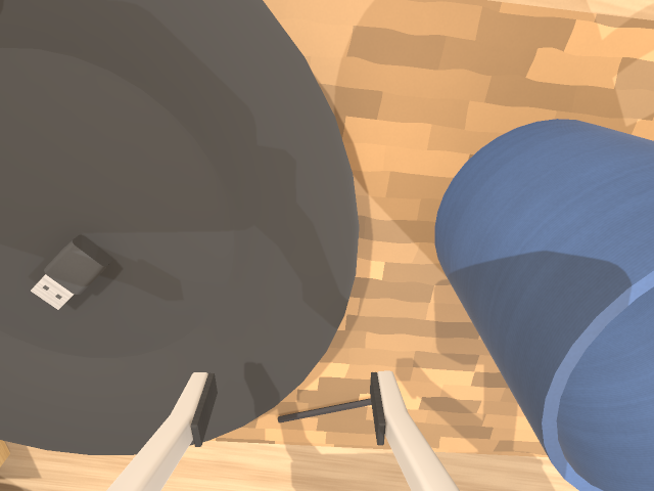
Q: Find the depth of the plate at (178, 213). Reply in plain English.
A: About 148 millimetres.
Q: Estimate depth: the surface at (521, 251). Reply in plain English.
A: It's about 98 millimetres away.
Q: How far is the surface at (263, 487) from where the picture was taken? Reply in plain English.
A: Depth: 224 millimetres.
Q: Can you tell me which is farther away, the surface at (203, 467) or the surface at (46, 335)? Reply in plain English.
A: The surface at (203, 467) is further away.
Q: what is the distance from camera to the surface at (83, 423) minus the distance to the surface at (28, 113)
Reply in plain English.
A: About 48 millimetres.
Q: How far is the plug at (72, 271) from where the picture was taken? Reply in plain English.
A: That's 148 millimetres.
Q: distance from camera to the surface at (127, 113)? Reply in plain English.
A: 132 millimetres, roughly.
Q: Please give distance of the plug at (72, 271) from the plate at (178, 213). Reply in plain English.
A: Around 44 millimetres.
